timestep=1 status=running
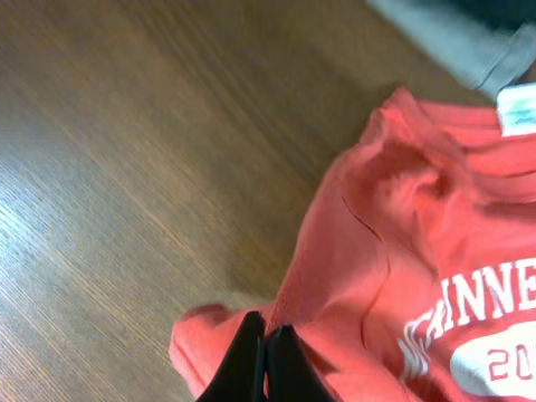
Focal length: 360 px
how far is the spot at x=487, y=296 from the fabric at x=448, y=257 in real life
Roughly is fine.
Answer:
2 inches
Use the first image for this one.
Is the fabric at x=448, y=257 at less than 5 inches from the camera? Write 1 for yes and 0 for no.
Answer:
0
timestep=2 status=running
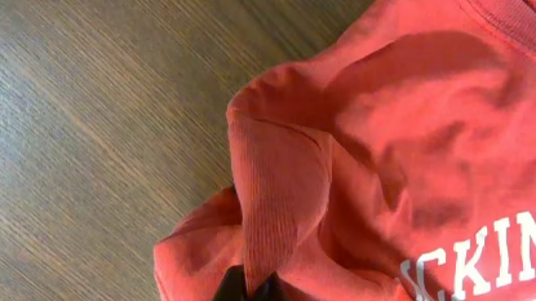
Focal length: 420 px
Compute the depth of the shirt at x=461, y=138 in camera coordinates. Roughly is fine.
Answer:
9 inches
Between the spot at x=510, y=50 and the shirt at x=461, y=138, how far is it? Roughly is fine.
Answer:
2 inches
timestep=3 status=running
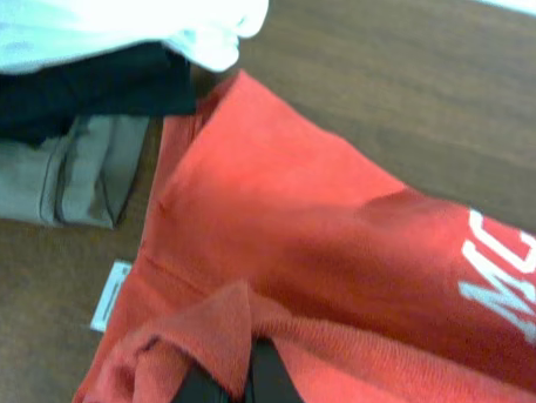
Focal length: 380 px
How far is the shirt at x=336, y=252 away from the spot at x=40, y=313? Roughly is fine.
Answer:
6 inches
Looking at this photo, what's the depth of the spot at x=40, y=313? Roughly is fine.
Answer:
7 inches
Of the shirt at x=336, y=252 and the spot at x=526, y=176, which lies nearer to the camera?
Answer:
the shirt at x=336, y=252
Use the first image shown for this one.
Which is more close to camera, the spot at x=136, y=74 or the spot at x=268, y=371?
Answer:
the spot at x=268, y=371
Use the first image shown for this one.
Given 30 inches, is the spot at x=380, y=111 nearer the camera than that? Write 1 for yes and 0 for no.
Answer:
1
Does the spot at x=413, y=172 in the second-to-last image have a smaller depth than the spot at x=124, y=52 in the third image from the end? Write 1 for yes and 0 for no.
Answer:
1
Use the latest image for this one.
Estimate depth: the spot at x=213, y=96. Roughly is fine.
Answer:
9 inches
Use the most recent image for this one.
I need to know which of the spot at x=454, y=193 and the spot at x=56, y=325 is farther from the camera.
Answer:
the spot at x=454, y=193
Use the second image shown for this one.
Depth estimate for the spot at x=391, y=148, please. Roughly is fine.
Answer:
9 inches
